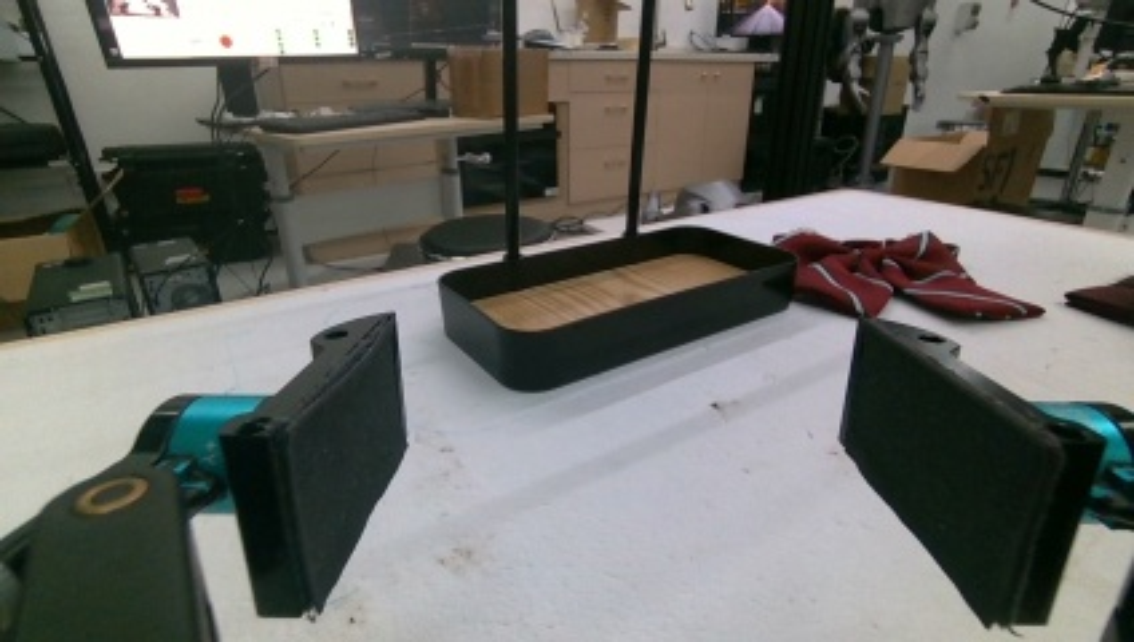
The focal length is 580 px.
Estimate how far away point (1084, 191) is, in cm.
345.4
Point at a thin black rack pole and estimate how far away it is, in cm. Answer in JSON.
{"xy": [640, 100], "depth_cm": 35.4}
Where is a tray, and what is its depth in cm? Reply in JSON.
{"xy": [667, 274], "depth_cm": 38.1}
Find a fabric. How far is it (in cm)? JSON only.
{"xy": [851, 274], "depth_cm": 38.9}
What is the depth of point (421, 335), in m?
0.318
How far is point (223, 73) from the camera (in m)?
1.494
